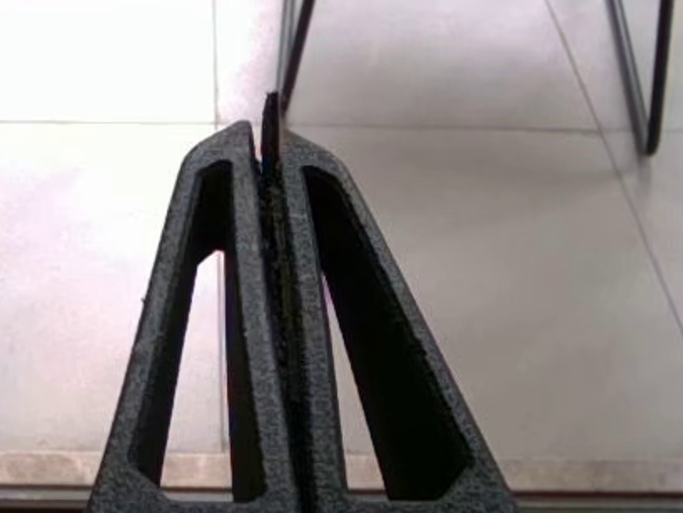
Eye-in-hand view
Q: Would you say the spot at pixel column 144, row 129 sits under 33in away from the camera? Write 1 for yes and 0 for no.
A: 0
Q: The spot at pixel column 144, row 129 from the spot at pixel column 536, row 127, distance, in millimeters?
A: Approximately 613mm
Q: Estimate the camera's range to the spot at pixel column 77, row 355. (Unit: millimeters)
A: Approximately 1365mm
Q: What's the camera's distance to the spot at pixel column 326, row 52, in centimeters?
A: Approximately 184.8cm
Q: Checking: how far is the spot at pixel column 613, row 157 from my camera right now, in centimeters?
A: Approximately 173.9cm
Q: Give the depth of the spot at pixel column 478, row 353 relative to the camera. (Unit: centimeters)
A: Approximately 143.5cm
